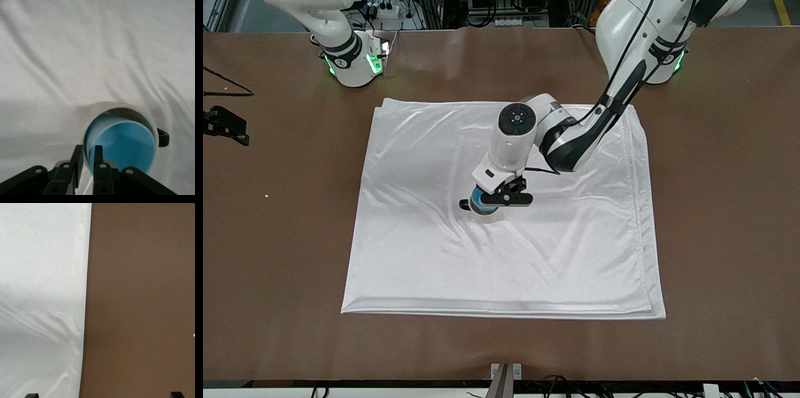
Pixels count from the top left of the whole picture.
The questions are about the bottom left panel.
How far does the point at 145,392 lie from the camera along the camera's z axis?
0.607m

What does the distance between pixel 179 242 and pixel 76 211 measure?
26.6 centimetres

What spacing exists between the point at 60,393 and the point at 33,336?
0.591 ft

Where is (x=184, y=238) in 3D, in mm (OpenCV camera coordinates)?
(219, -157, 551)

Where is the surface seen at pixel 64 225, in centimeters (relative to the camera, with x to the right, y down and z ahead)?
(-8.0, -18.4, 56.9)

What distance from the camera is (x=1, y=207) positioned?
577mm

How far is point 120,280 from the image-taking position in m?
0.576

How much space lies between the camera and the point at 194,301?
567 millimetres

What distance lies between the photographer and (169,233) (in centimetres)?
55.3

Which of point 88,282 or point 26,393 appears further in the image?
point 26,393

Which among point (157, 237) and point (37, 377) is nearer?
point (157, 237)

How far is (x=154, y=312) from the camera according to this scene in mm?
579

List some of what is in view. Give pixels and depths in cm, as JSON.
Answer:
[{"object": "cloth", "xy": [10, 291], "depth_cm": 60.0}]

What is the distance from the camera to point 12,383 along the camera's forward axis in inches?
24.83

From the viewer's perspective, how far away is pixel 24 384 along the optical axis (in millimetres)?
628

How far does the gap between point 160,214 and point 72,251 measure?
0.782ft

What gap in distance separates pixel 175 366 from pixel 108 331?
21.3cm
